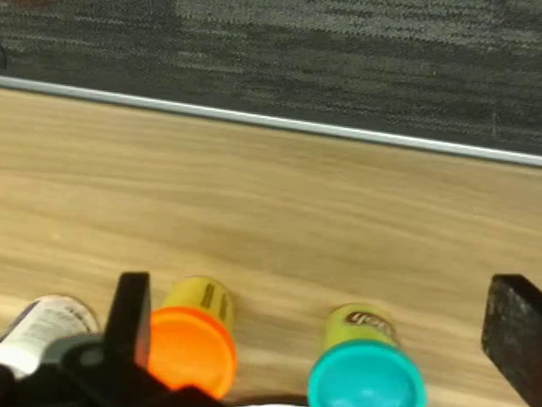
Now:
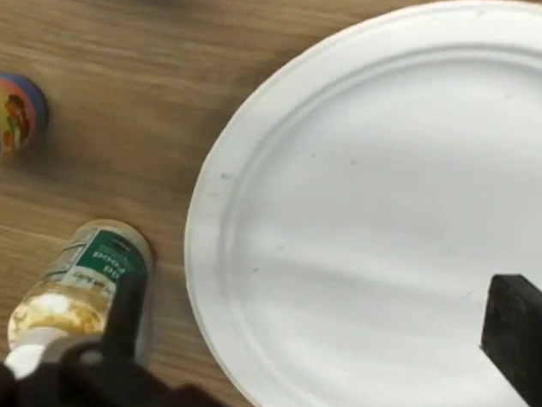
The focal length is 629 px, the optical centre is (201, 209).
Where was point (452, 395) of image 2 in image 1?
out of view
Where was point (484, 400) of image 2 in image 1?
out of view
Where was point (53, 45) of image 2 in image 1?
hidden
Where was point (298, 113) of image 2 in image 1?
out of view
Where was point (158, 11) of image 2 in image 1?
hidden
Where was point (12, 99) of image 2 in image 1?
out of view
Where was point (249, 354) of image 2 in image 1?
out of view
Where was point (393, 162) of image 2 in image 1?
out of view
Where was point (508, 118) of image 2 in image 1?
out of view
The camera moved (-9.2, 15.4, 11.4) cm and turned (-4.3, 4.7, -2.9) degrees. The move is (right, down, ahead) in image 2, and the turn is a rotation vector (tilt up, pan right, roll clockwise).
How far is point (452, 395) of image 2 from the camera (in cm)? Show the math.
Match in image 1: out of view, so can't triangulate
Depth ≈ 30.7 cm
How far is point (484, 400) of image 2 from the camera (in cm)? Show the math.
Match in image 1: out of view, so can't triangulate
Depth ≈ 30.5 cm
